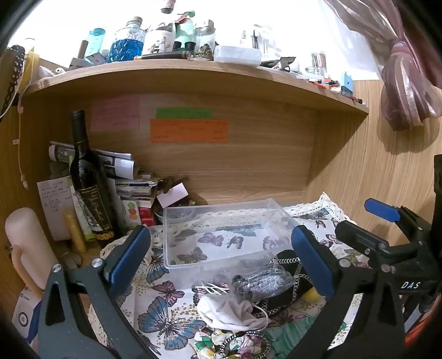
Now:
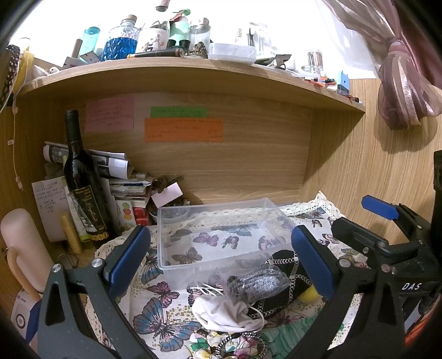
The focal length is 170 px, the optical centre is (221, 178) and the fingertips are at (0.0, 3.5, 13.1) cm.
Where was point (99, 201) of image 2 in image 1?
[104, 201]
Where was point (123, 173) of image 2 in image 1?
[129, 173]
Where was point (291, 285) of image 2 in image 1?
[295, 285]
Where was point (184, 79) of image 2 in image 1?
[190, 81]
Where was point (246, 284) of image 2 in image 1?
[251, 283]
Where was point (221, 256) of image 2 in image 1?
[226, 256]
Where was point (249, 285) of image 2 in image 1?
[254, 284]
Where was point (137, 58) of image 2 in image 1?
[145, 60]
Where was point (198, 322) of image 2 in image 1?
[202, 321]
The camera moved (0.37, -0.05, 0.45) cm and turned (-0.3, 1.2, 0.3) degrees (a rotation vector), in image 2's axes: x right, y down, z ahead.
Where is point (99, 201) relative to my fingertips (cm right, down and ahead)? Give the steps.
In image 1: (104, 201)
Lens distortion: too large to triangulate
Estimated depth ≈ 24.8 cm
Right of the camera ≈ -22.1 cm
Down from the camera ≈ 4.1 cm
From the fingertips = (right, down, depth) - fingertips = (-22.1, 4.1, 24.8) - (0.0, 3.5, 13.1) = (-22.1, 0.6, 11.7) cm
Between the fingers? no
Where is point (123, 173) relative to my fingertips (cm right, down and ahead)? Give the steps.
In image 1: (129, 173)
Lens distortion: too large to triangulate
Estimated depth ≈ 29.8 cm
Right of the camera ≈ -19.4 cm
Down from the camera ≈ -1.1 cm
From the fingertips = (right, down, depth) - fingertips = (-19.4, -1.1, 29.8) - (0.0, 3.5, 13.1) = (-19.4, -4.6, 16.7) cm
Between the fingers? no
